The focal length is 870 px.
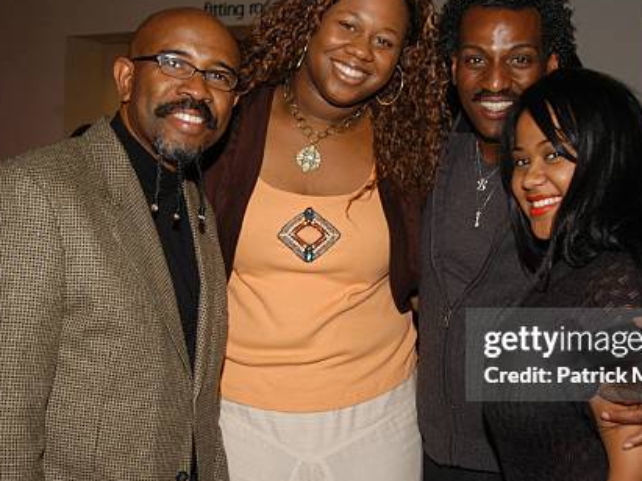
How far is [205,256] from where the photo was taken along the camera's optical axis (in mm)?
1788

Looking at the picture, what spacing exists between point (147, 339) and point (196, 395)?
0.61 feet

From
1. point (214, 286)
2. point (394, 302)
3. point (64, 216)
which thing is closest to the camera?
point (64, 216)

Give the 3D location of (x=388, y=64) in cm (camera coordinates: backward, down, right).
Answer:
(-208, -42, 16)

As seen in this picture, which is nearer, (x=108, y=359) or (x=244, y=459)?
(x=108, y=359)

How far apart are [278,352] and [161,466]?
0.48 metres

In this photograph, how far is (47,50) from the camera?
8.60 m

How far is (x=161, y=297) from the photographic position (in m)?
1.59

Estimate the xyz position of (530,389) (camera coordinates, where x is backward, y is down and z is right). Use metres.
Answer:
(-1.60, 0.28, 0.39)

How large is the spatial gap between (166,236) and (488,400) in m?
0.71

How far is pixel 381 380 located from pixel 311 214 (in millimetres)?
434

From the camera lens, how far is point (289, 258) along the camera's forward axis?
201 cm

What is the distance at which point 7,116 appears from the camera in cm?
887

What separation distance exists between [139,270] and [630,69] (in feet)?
16.5

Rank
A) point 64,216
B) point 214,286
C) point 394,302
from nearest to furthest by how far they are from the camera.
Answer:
point 64,216 < point 214,286 < point 394,302

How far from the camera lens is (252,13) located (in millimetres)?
7224

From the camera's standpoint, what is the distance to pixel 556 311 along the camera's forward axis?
158 centimetres

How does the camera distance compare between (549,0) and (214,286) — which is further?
(549,0)

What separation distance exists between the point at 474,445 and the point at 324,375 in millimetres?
393

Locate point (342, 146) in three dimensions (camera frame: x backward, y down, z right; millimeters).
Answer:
(-2212, -240, 56)

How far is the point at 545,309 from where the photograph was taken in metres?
1.61

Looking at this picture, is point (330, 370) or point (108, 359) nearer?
point (108, 359)

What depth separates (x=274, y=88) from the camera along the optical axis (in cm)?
226
